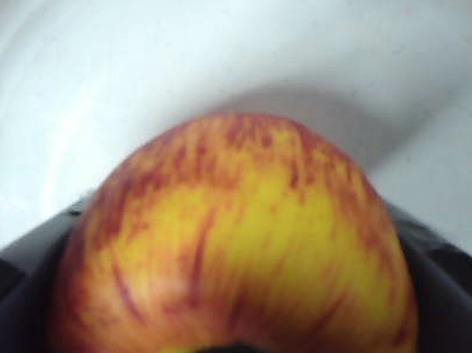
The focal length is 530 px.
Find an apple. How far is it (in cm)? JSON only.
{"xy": [239, 234], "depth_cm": 7.8}
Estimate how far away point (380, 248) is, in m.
0.09
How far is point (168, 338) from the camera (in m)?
0.08
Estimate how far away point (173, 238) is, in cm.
7.8
